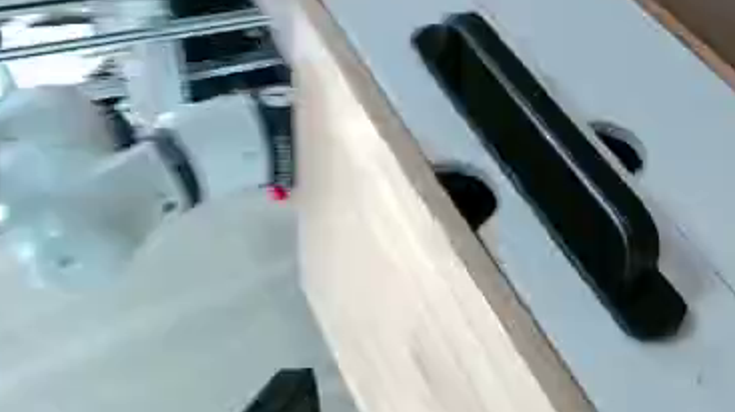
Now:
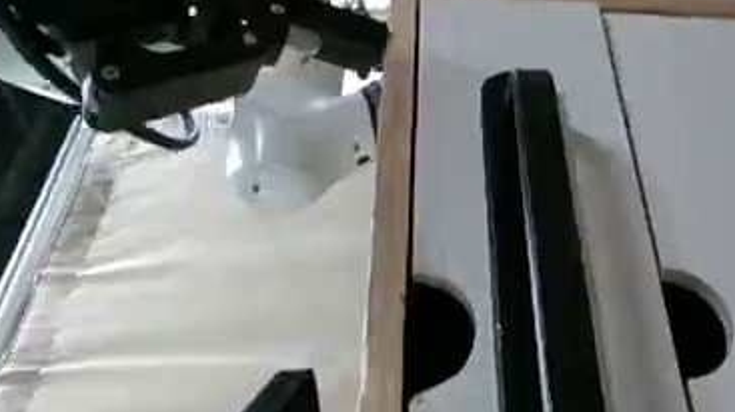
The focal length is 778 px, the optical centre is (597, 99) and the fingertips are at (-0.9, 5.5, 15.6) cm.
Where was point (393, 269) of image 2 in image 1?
[418, 164]
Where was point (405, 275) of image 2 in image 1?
[428, 166]
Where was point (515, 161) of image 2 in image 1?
[481, 71]
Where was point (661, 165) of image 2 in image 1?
[551, 64]
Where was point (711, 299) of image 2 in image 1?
[618, 134]
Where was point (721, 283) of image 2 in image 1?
[623, 119]
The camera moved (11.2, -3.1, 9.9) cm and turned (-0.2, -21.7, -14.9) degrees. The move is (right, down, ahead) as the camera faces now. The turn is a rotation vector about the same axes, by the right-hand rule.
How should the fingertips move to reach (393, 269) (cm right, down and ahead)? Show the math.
In image 1: (418, 164)
Lens distortion: small
Without the rotation = (418, 164) rotated by (0.2, 21.7, 14.9) degrees = (703, 151)
Shift in x = 703 - 393 = 310 px
Pixels from centre = 703 - 597 = 106 px
Depth = (focal length * move right - pixels from centre * move ahead) / shift = (778 * 11.2 - 106 * 9.9) / 310 = (8713.6 - 1049.4) / 310 = 7664.2 / 310 = 24.7 cm
Right of the camera = (x - centre x) * depth / focal length = (393 - 597) * 24.7 / 778 = -6.5 cm
Down from the camera = (y - centre y) * depth / focal length = (269 - 99) * 24.7 / 778 = 5.4 cm
From the fingertips = (right, down, depth) - fingertips = (-6.5, 5.4, 24.7) - (-0.9, 5.5, 15.6) = (-5.6, -0.1, 9.1) cm
Would closing now pinch that exact spot? no
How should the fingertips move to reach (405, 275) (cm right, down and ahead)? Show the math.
In image 1: (428, 166)
Lens distortion: small
Without the rotation = (428, 166) rotated by (0.2, 21.7, 14.9) degrees = (712, 156)
Shift in x = 712 - 405 = 307 px
Pixels from centre = 712 - 597 = 115 px
Depth = (focal length * move right - pixels from centre * move ahead) / shift = (778 * 11.2 - 115 * 9.9) / 307 = (8713.6 - 1138.5) / 307 = 7575.1 / 307 = 24.7 cm
Right of the camera = (x - centre x) * depth / focal length = (405 - 597) * 24.7 / 778 = -6.1 cm
Down from the camera = (y - centre y) * depth / focal length = (275 - 99) * 24.7 / 778 = 5.6 cm
From the fingertips = (right, down, depth) - fingertips = (-6.1, 5.6, 24.7) - (-0.9, 5.5, 15.6) = (-5.2, 0.1, 9.1) cm
Would closing now pinch that exact spot? no
